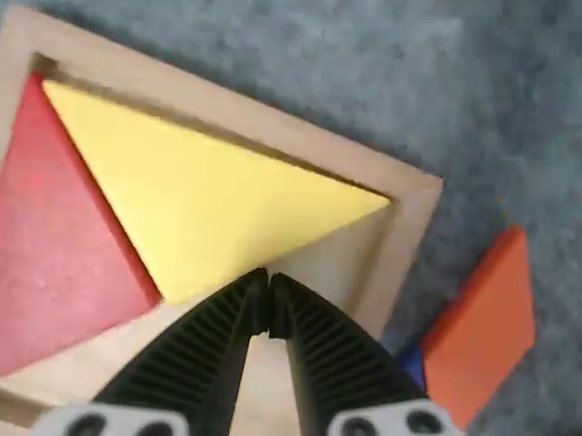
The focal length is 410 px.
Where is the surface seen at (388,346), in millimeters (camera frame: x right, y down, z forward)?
(33, 43, 134)

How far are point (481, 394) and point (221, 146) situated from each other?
4.35 inches

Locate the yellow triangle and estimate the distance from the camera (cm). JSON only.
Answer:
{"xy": [209, 204], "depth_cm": 11.6}

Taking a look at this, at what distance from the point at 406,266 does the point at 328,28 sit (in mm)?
72

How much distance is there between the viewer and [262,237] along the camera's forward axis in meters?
0.12

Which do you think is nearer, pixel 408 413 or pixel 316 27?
pixel 408 413

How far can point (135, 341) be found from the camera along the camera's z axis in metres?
0.13

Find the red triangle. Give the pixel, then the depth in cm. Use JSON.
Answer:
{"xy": [55, 246], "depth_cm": 11.5}

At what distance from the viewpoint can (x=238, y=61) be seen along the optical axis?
0.12 meters

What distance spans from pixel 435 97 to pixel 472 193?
31 mm

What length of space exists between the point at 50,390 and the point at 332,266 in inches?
3.79

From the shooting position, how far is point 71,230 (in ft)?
0.38

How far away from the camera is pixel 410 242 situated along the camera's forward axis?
11.9 centimetres

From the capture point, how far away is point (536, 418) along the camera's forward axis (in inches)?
5.47

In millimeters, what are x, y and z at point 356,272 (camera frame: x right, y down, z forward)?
(21, 18, 125)

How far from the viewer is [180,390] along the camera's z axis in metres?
0.08

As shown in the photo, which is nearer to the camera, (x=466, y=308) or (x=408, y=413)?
(x=408, y=413)

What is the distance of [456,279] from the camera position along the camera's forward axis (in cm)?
13.0

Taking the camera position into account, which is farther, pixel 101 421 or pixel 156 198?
pixel 156 198
